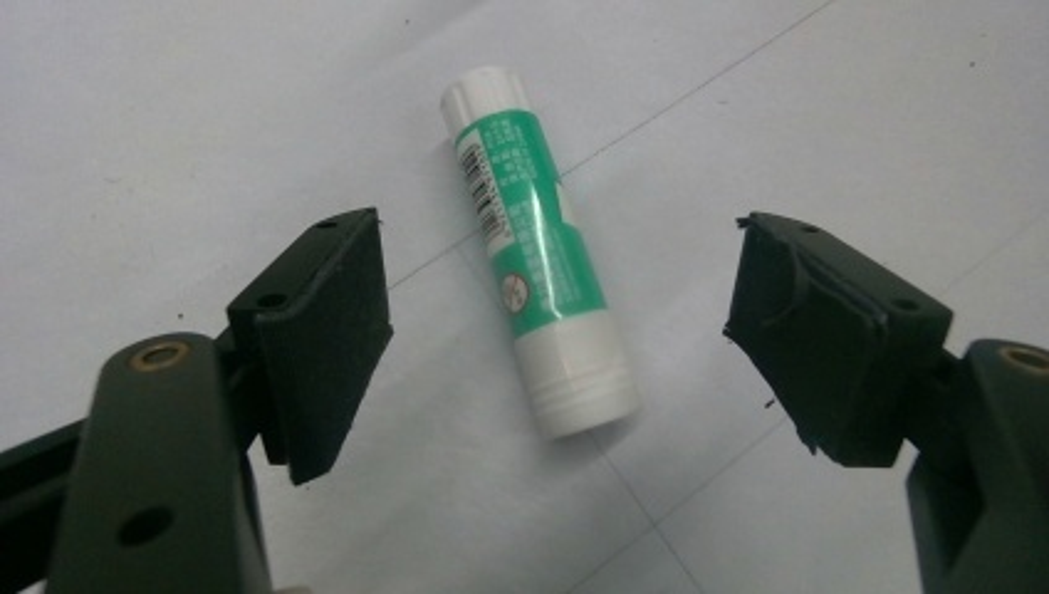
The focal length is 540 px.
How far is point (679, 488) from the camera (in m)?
0.140
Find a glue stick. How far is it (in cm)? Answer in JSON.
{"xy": [535, 248], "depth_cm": 12.9}
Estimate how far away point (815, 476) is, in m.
0.141
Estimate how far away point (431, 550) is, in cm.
13.6
